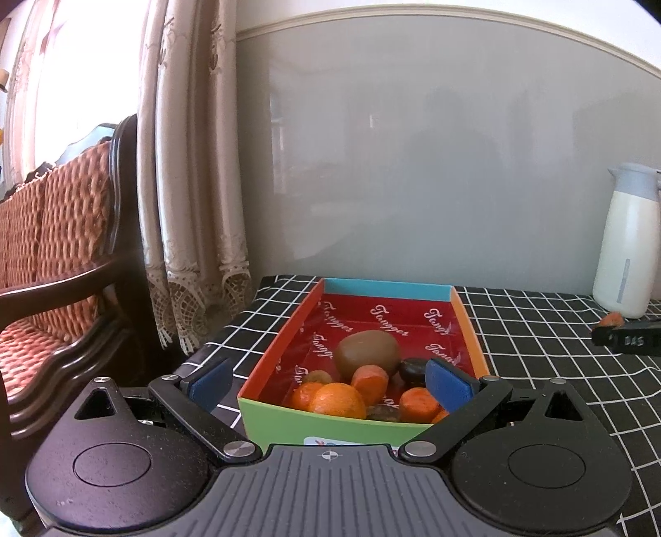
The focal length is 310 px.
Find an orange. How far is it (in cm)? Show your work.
Location: (341, 400)
Edges: (313, 396), (364, 402)
Span in pixels = sqrt((364 - 313)^2 + (402 - 396)^2) = 51 px
Actual span ≈ 3.2 cm
Depth = focal length * actual span / span in pixels = 310 * 3.2 / 51 = 19.5 cm
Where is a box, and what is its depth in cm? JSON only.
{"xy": [428, 319], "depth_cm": 36.6}
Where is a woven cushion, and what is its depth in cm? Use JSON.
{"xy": [79, 187], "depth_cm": 54.0}
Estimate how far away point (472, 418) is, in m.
0.070
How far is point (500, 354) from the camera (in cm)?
30.5
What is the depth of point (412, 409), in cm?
20.7
